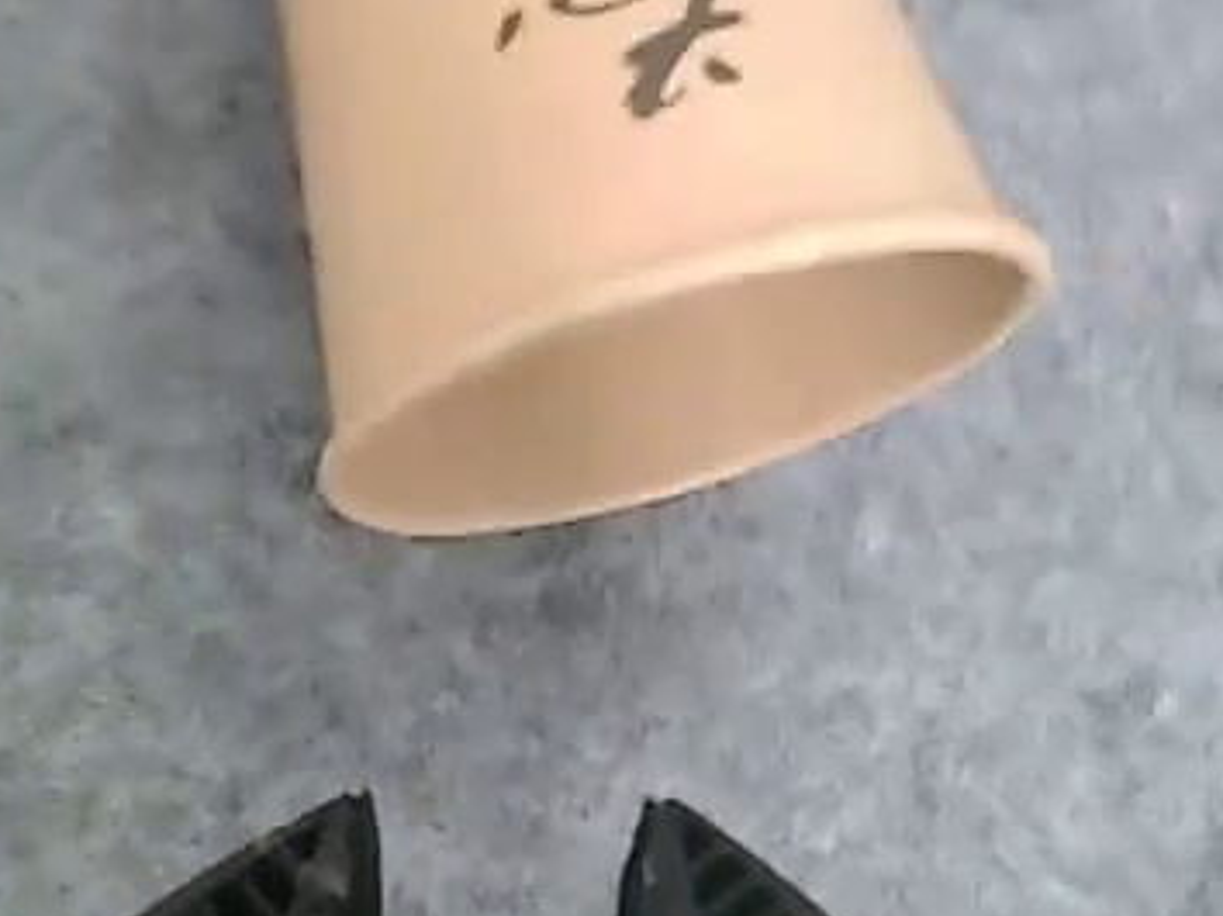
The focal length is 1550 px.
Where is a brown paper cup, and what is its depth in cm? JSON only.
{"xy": [654, 216], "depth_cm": 12.6}
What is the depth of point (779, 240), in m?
0.125
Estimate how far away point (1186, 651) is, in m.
0.228
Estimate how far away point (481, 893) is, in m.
0.188
